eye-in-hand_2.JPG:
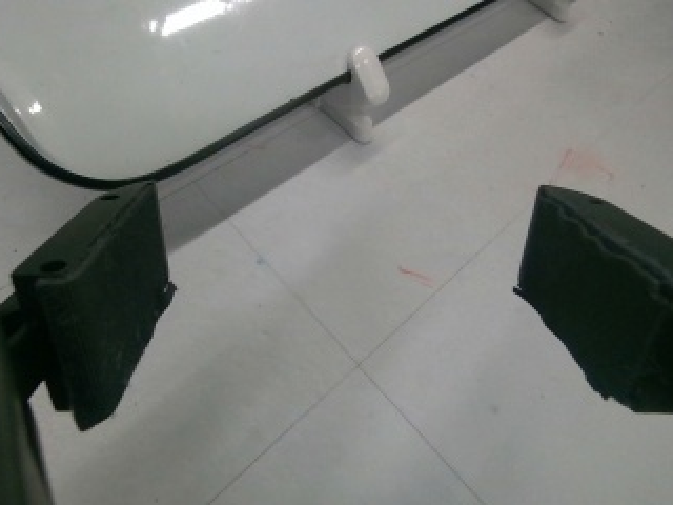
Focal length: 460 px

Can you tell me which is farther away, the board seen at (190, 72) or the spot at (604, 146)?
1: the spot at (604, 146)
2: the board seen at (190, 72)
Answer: 1
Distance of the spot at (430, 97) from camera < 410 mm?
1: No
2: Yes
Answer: 2
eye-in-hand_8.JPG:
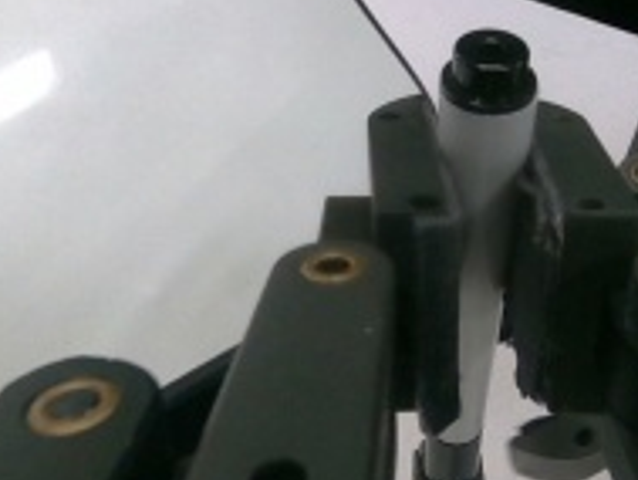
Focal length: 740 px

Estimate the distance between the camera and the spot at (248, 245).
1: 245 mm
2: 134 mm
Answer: 1
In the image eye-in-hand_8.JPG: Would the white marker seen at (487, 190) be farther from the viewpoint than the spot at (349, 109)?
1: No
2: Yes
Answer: 1
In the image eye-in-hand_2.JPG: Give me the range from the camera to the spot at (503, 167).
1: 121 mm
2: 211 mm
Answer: 2
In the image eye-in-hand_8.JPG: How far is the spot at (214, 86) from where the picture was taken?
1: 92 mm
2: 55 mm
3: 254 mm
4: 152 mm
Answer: 3
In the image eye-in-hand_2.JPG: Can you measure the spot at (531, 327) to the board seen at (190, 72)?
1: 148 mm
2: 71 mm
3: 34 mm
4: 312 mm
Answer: 1
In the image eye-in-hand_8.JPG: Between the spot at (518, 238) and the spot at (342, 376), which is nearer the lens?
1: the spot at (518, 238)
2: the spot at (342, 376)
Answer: 2
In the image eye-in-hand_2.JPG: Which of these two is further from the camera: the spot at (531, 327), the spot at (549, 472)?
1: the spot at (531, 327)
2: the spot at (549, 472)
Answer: 1
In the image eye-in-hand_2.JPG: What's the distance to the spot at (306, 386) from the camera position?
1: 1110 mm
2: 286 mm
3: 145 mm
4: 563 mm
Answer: 3
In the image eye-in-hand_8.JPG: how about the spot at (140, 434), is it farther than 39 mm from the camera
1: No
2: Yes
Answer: 2
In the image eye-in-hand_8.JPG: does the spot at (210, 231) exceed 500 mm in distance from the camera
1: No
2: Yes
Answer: 1
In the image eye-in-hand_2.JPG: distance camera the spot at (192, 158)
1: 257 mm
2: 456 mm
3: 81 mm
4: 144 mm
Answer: 4
